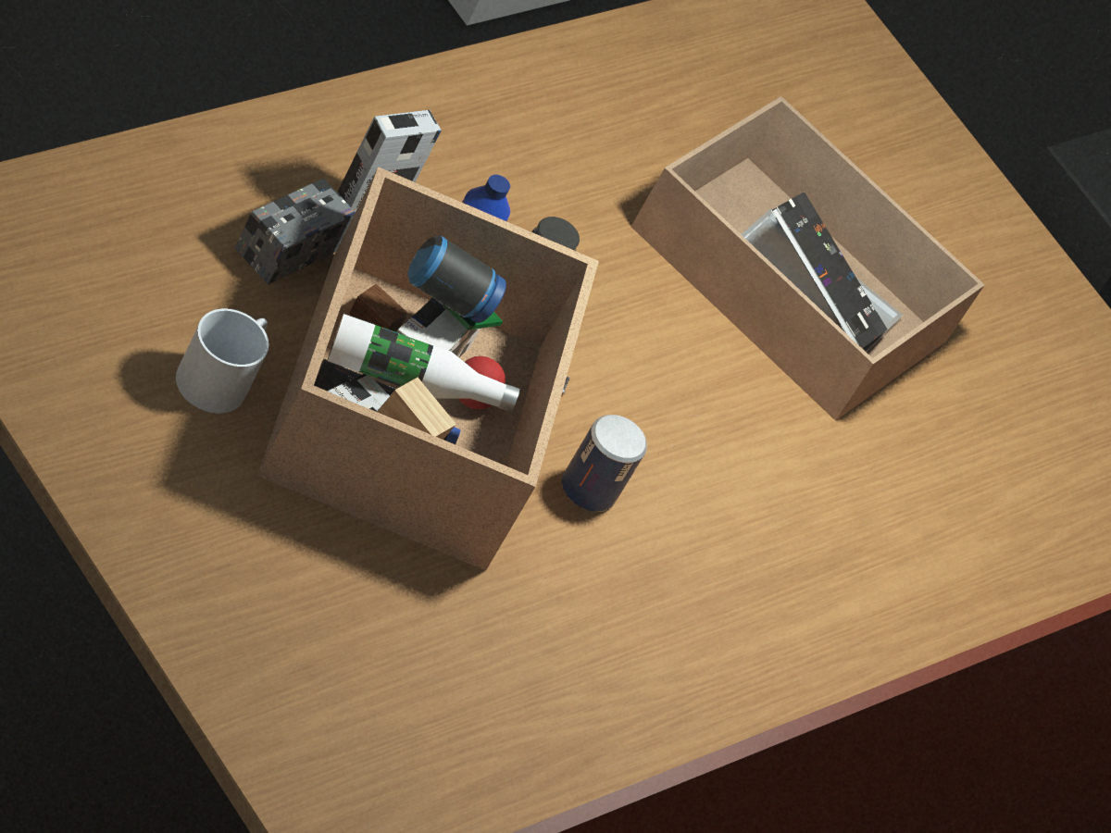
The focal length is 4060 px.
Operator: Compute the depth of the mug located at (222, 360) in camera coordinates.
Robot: Roughly 4.84 m.
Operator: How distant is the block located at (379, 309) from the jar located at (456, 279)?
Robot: 0.15 m
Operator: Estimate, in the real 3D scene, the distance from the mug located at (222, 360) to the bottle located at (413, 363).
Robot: That's roughly 0.23 m.
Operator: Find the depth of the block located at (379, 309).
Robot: Close to 5.06 m.
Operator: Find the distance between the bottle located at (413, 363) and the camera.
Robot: It's 4.88 m away.
